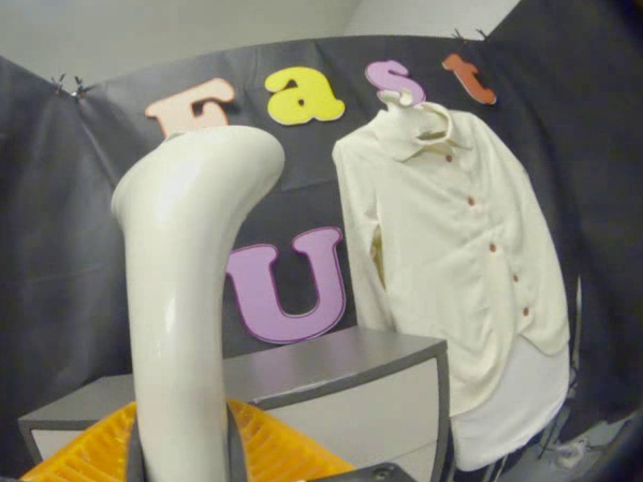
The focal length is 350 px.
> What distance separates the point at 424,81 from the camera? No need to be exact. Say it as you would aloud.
One thousand one hundred thirty-one millimetres.
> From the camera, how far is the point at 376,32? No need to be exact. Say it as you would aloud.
Two thousand three hundred twenty-six millimetres.
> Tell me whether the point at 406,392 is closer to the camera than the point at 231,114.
Yes.
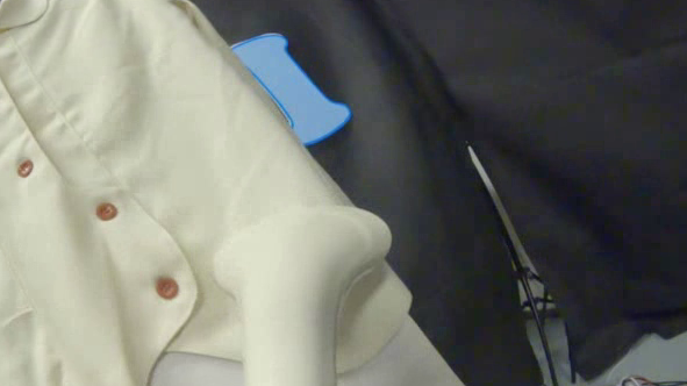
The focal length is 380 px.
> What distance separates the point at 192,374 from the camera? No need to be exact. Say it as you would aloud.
One hundred ninety-one millimetres.
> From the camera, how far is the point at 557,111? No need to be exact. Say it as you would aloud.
Seven hundred thirty millimetres.
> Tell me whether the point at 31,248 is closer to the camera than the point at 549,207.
Yes.
